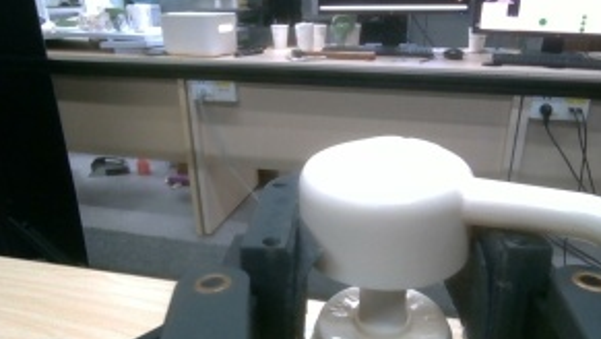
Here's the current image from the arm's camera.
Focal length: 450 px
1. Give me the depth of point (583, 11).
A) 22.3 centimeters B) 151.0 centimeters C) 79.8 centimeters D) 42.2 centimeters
B
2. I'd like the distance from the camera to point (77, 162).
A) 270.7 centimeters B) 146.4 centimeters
A
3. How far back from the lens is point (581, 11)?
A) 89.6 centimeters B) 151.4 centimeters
B
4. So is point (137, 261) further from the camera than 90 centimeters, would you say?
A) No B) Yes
B
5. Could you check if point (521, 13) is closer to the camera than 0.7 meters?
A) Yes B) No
B
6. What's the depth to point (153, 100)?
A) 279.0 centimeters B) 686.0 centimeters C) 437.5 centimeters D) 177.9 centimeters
D
